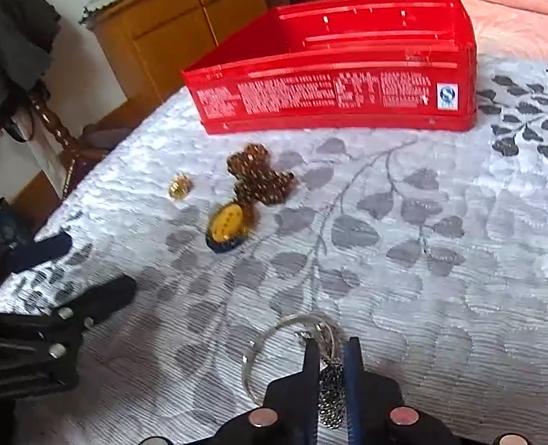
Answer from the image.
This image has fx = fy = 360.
Estimate the camera's range to the point at x=149, y=197. Use centimeters. A rough figure will do. Number only.
29
Would the point at x=178, y=340 be farther from the viewpoint than the point at x=175, y=148?
Nope.
Taking the point at x=506, y=328 as the closer one, how much farther is the point at x=202, y=78, in centimeters? A rough figure will do. Number only.
16
If I'm looking through this camera, how far away is the point at x=192, y=194, in centimeters? A rough figure will do. Number only.
27
